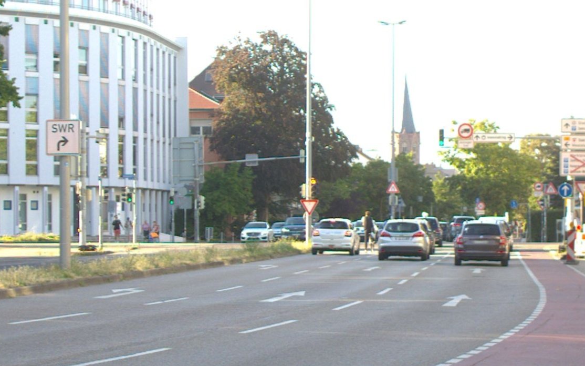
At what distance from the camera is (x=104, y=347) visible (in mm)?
19800

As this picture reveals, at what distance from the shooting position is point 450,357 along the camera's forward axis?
19249 mm

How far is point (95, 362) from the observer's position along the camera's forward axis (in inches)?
696

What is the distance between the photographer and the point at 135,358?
18384 millimetres

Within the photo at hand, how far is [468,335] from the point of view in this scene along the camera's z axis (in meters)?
23.1

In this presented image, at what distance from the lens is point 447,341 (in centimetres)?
2204

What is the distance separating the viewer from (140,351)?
19.3 m

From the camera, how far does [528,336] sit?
23.1 m
